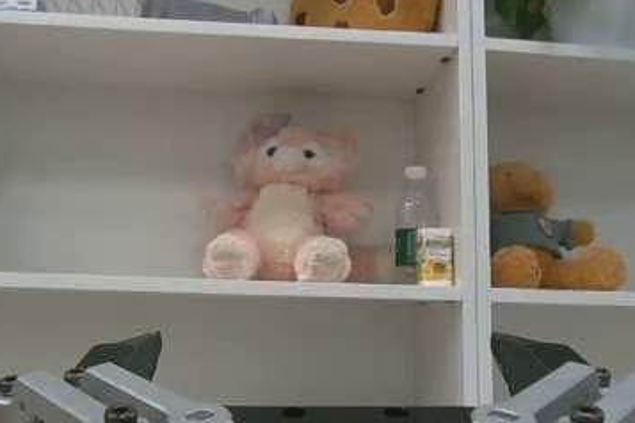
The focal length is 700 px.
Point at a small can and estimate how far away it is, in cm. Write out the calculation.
Pixel: (434, 242)
Edges: (434, 227), (436, 284)
Apparent size = sqrt((436 - 434)^2 + (284 - 227)^2) = 57 px
Actual size ≈ 7.6 cm
Depth = focal length * actual size / apparent size = 700 * 7.6 / 57 = 93.3 cm
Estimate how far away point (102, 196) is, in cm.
111.4
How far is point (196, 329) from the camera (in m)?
1.090
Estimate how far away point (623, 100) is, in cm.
115.1
